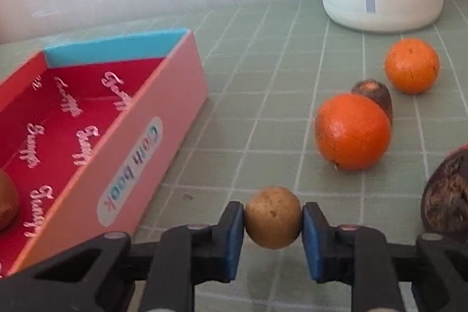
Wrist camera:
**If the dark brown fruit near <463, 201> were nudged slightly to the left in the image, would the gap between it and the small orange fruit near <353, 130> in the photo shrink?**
yes

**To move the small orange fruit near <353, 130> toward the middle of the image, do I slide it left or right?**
left

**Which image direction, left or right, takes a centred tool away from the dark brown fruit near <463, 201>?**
left

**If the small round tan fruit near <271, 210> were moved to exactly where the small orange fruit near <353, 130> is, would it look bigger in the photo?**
no

